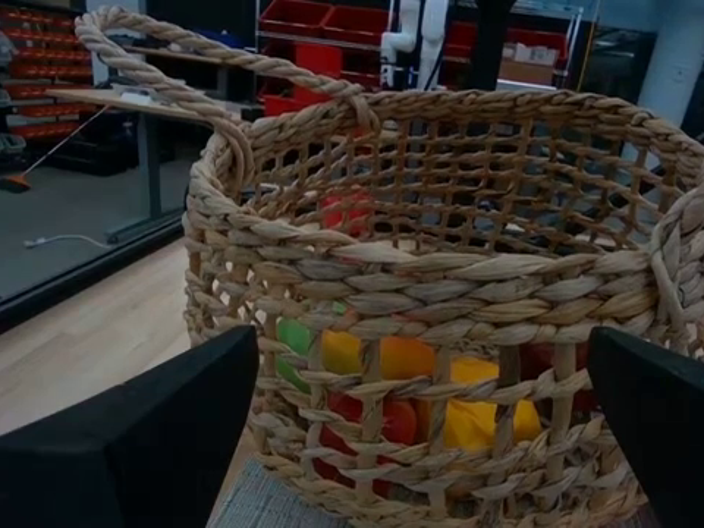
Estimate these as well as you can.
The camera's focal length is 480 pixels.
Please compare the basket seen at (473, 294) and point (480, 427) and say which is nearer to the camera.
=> the basket seen at (473, 294)
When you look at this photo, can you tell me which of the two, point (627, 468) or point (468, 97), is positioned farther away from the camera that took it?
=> point (468, 97)
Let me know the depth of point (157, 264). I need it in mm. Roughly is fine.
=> 589 mm
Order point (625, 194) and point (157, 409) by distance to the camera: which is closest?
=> point (157, 409)
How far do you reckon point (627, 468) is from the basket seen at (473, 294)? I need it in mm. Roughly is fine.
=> 101 mm
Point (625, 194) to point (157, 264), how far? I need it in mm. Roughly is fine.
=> 507 mm
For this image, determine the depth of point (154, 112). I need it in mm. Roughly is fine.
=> 2546 mm
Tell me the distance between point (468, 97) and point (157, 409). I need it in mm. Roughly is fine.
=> 329 mm
